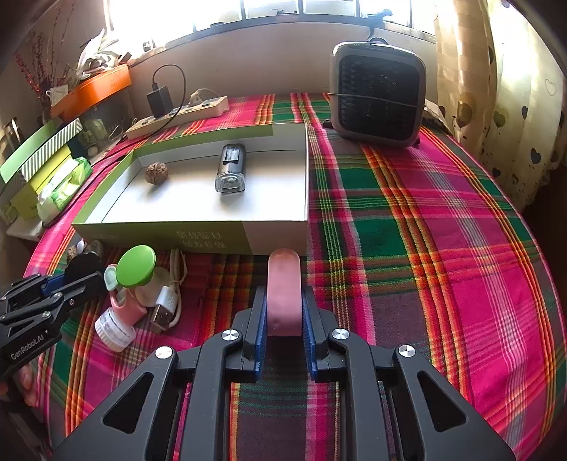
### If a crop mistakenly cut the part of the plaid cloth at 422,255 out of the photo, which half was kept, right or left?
left

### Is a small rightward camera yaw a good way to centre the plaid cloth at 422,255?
yes

